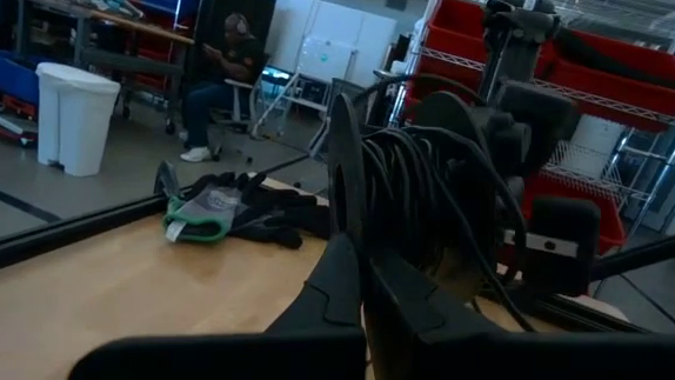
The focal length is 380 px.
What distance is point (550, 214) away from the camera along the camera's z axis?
0.827ft

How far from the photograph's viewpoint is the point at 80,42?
3001 millimetres

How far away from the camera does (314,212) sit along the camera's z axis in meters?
0.603

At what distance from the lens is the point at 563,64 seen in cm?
151.3

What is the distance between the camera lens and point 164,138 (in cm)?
374.5

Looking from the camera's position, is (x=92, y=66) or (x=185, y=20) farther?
(x=185, y=20)

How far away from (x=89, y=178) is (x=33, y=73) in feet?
2.705

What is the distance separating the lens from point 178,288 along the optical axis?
364 mm

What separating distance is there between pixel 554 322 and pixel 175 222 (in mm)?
521

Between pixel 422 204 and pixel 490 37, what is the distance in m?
0.458

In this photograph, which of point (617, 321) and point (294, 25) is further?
point (294, 25)

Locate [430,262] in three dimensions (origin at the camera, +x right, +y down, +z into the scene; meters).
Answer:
(0.030, 0.023, 0.123)

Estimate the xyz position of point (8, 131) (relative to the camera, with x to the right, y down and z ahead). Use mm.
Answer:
(-2319, -415, 2604)

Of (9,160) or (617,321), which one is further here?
(9,160)

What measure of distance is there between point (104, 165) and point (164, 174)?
2560mm

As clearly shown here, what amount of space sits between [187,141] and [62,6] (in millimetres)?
1398

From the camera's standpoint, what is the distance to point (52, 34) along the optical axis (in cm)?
321.7

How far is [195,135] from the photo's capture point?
3.473 m

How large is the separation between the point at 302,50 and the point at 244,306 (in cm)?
458.5

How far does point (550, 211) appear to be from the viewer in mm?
252

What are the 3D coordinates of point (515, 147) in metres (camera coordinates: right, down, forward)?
(0.126, -0.030, 0.272)

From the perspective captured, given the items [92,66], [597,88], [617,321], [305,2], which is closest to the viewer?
[617,321]

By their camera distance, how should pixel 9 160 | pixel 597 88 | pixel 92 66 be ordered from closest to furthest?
pixel 597 88 → pixel 9 160 → pixel 92 66
